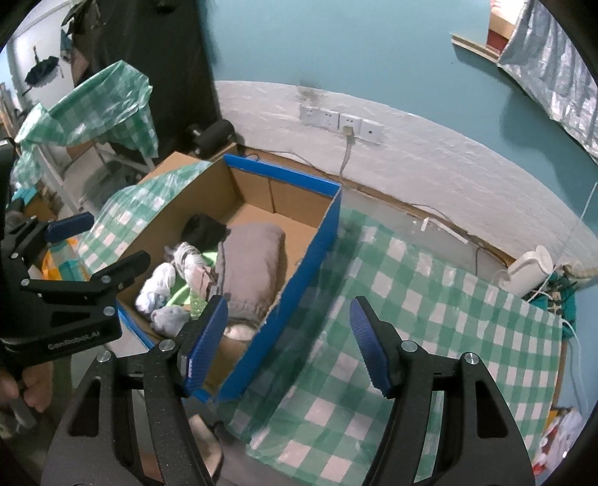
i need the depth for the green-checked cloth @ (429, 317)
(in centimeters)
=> ~30.1 cm
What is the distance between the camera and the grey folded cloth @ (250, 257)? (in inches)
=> ~13.2 in
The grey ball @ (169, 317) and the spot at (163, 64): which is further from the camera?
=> the spot at (163, 64)
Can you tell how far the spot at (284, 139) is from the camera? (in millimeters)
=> ~998 mm
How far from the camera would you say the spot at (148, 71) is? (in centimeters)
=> ~60.1 cm
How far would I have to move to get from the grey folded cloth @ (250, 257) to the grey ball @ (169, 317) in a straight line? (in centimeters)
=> ~14.7 cm
